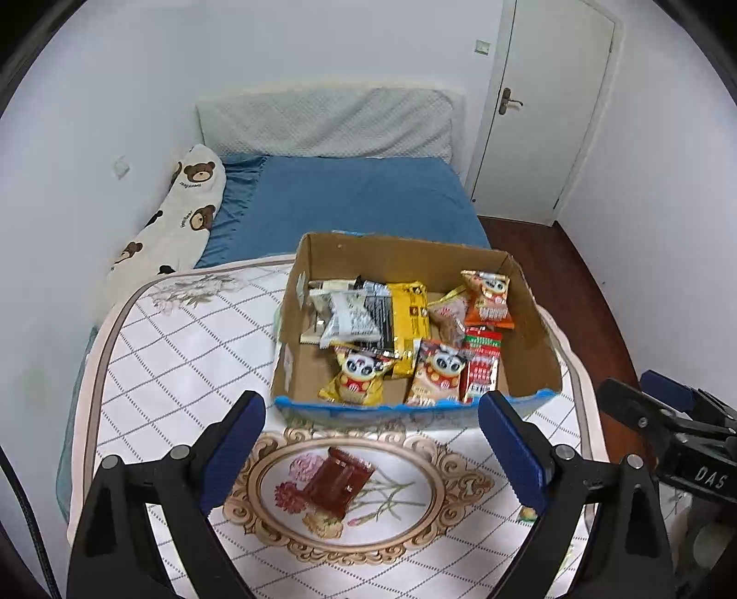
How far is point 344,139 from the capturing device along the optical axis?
142.1 centimetres

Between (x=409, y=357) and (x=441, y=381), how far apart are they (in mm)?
56

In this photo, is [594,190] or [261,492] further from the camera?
[594,190]

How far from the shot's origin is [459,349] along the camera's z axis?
0.377 m

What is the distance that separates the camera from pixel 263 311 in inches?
16.41

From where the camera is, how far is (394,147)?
147.4 centimetres

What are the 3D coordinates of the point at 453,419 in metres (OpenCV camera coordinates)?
(0.098, 0.127, 0.308)

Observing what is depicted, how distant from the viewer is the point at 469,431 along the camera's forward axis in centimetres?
36.5

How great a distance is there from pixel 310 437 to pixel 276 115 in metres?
1.655

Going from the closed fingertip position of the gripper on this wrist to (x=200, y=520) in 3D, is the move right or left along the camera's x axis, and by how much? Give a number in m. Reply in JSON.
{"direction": "left", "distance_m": 0.039}

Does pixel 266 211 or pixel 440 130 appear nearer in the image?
pixel 266 211

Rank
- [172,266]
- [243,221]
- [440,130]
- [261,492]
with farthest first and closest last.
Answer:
[440,130]
[243,221]
[172,266]
[261,492]

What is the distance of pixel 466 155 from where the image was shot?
158.7 centimetres

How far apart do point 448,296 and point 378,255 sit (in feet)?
0.440

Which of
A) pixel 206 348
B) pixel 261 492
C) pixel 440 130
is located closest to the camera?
pixel 261 492

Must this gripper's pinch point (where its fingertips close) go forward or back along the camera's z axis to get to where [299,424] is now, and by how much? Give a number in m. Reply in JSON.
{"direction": "forward", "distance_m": 0.187}

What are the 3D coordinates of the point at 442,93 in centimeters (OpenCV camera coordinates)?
(40.8, -124.3, 120.7)

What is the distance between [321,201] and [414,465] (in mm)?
1158

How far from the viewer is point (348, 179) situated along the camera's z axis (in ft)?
4.327

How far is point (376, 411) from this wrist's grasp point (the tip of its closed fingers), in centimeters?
14.7

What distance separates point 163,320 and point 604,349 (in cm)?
213.3

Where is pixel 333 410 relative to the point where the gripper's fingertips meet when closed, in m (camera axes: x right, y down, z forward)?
(-0.036, 0.060, 0.131)

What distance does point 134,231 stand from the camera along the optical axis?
879 millimetres

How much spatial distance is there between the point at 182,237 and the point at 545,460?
128.5 cm

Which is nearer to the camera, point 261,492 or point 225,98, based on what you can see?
point 261,492

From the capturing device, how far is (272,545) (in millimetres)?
265

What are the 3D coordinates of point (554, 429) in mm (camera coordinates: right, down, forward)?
(302, 192, 363)
